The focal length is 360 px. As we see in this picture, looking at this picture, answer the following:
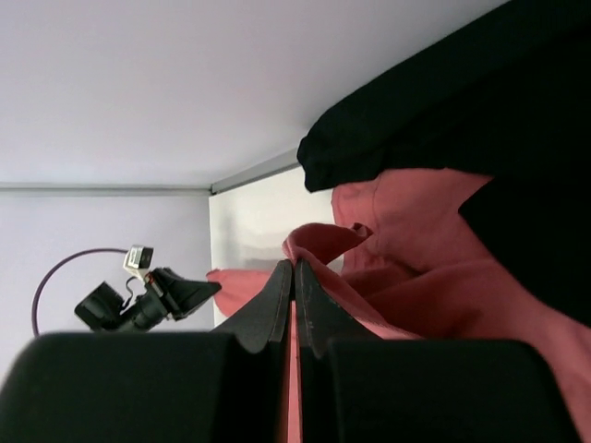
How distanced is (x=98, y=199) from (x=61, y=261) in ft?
0.55

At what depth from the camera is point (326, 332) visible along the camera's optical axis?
0.08m

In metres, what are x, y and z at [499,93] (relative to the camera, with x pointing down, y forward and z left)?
(-0.076, 0.203, -0.115)

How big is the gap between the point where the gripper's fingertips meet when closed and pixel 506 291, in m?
0.14

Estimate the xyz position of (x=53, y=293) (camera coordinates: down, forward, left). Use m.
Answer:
(0.155, 0.829, 0.565)

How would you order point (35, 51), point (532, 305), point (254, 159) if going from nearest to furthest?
point (532, 305)
point (35, 51)
point (254, 159)

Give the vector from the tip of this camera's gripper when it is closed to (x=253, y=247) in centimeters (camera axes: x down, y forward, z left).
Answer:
(2.2, 51.2, 7.7)

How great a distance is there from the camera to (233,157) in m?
0.60

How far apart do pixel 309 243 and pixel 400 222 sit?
0.508ft

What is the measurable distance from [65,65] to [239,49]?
0.13 meters

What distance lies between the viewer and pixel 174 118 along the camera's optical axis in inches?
14.90

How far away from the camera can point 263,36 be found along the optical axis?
22.3 cm

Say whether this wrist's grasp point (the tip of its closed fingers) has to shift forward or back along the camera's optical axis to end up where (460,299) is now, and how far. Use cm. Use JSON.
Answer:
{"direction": "forward", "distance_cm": 8.1}

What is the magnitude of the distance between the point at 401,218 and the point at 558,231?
121mm

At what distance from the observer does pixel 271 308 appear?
3.66 inches

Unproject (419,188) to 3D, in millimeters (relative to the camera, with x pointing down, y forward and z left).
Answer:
(-29, 281, -96)

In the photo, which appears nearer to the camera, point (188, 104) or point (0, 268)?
point (188, 104)

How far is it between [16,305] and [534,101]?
996mm

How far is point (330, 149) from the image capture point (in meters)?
0.35

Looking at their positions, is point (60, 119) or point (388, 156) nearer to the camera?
point (388, 156)

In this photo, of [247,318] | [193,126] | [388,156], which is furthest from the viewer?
[193,126]

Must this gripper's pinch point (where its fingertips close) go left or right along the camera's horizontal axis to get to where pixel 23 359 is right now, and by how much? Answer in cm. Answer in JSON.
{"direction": "left", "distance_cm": 2.4}

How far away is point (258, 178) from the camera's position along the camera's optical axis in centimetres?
65.8

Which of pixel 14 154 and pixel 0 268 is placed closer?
pixel 14 154

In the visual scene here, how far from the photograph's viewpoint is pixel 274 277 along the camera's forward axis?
4.81 inches

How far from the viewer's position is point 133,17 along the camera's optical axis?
0.20 metres
